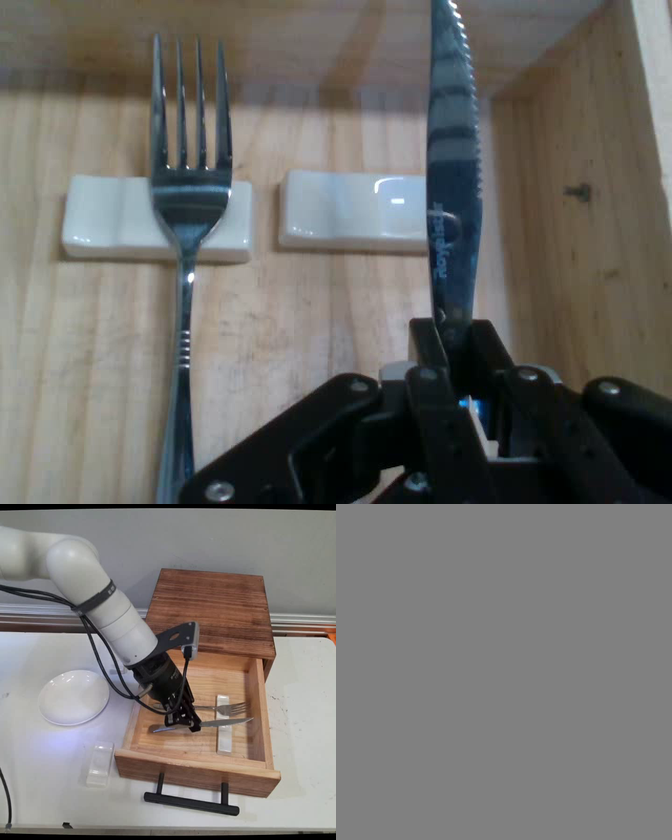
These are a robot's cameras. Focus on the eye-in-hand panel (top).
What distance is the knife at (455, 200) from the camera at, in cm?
About 17.9 centimeters
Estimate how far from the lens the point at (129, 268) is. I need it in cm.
About 26.1 centimeters
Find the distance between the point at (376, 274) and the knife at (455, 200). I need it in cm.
About 10.4 centimeters
